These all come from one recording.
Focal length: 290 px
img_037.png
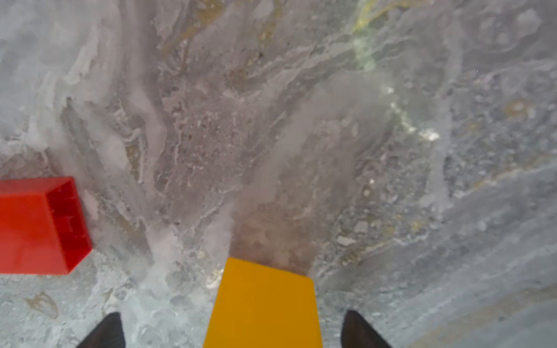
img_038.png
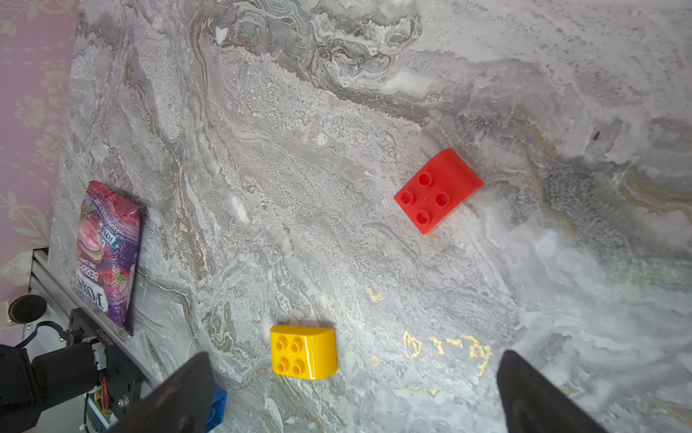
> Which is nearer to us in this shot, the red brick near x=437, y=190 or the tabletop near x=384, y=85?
red brick
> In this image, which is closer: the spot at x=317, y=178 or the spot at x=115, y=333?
spot at x=317, y=178
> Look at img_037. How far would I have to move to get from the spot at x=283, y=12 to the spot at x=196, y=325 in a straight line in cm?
11.8
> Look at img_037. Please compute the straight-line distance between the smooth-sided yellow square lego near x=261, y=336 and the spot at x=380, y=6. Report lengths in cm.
9.2
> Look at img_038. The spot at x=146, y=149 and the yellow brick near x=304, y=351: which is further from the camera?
spot at x=146, y=149
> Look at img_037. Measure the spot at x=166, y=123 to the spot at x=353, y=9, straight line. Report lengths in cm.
6.6
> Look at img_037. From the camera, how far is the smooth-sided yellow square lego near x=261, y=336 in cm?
8.1
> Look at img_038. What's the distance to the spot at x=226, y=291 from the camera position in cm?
30.8
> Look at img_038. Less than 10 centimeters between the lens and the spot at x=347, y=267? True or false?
False
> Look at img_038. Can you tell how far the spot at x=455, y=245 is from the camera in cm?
19.6
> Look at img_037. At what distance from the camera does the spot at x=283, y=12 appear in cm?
8.5
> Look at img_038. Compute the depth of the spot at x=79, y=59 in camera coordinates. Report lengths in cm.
47.6
